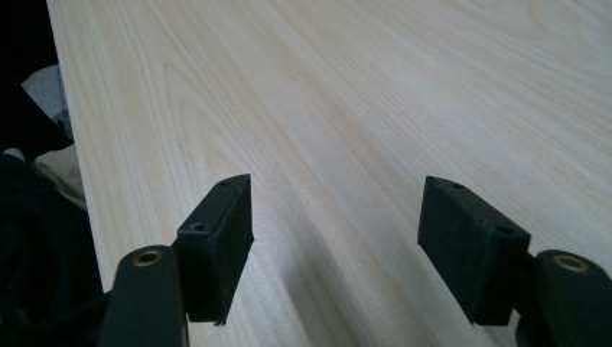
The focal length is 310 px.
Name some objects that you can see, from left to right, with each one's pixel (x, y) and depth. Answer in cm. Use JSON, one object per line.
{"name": "black fabric", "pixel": [48, 258], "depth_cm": 19.0}
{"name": "beige cloth", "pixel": [61, 168], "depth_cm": 27.7}

